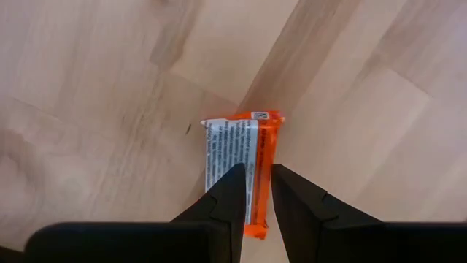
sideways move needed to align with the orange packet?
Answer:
0.008 meters to the left
